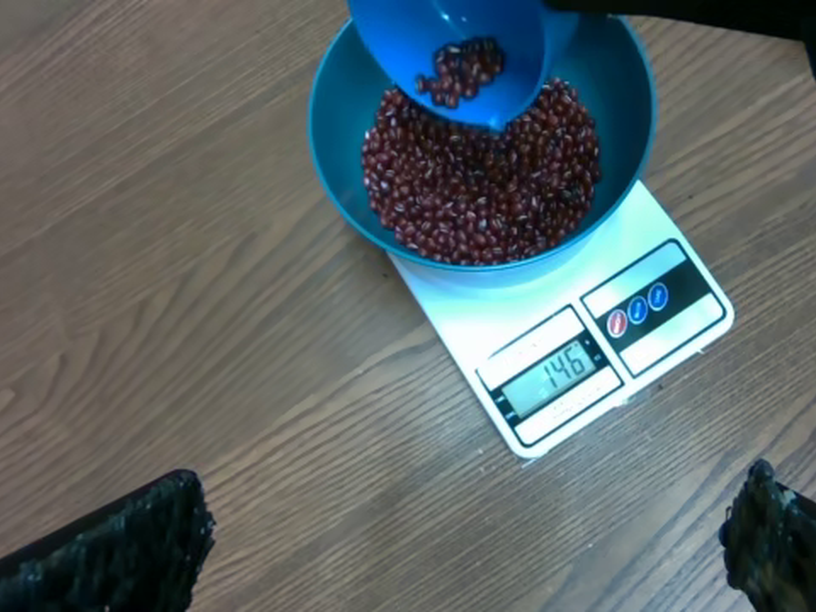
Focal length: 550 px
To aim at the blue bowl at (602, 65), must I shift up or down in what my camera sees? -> Up
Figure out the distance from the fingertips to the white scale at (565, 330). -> 23.1cm
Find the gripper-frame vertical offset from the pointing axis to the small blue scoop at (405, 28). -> 7.6cm up
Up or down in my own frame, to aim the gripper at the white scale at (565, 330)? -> Down
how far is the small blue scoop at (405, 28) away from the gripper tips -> 21.6cm
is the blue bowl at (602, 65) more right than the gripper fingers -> Yes
